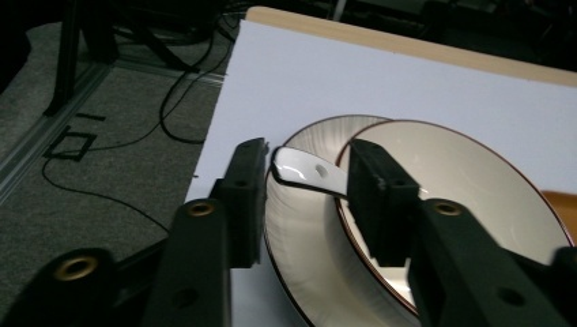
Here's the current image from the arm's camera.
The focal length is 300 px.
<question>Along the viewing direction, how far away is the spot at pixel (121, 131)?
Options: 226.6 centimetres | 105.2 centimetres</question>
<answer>105.2 centimetres</answer>
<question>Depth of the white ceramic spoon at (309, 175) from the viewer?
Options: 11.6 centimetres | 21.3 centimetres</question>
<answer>11.6 centimetres</answer>
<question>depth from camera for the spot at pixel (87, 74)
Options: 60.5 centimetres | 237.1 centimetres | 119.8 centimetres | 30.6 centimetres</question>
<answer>119.8 centimetres</answer>
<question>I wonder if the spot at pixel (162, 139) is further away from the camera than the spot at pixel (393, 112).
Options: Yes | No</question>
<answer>Yes</answer>
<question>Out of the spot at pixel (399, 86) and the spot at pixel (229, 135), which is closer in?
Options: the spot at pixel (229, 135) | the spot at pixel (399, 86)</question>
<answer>the spot at pixel (229, 135)</answer>
